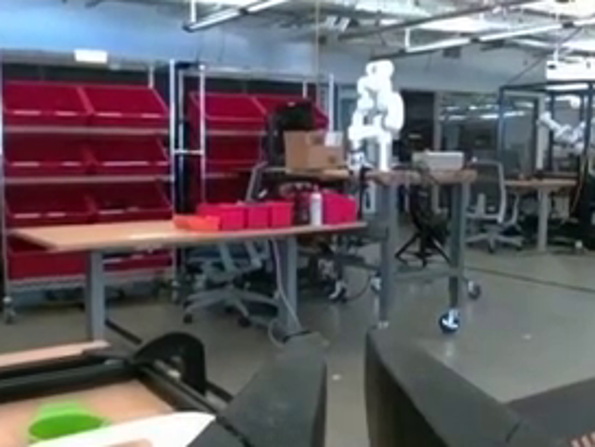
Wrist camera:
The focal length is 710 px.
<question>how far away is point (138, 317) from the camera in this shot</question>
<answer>4.27 m</answer>
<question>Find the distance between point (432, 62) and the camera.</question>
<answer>6.04 m</answer>
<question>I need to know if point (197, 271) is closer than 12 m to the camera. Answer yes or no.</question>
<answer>yes</answer>
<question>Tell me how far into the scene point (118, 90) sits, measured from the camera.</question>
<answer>4.34 m</answer>
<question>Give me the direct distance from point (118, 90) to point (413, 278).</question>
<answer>2.12 m</answer>
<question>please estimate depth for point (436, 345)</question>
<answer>3.81 m</answer>
